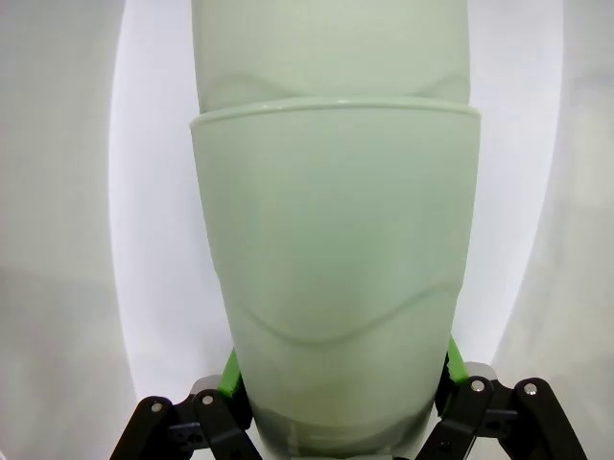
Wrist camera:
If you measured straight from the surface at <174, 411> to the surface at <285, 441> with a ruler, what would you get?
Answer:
Close to 3.6cm.
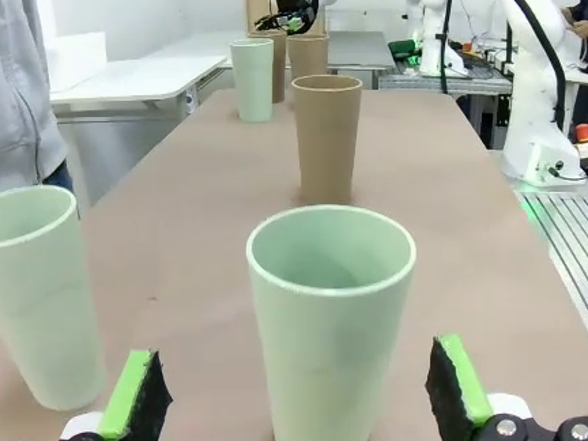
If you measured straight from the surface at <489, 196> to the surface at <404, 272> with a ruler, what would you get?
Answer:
Close to 49.1cm.
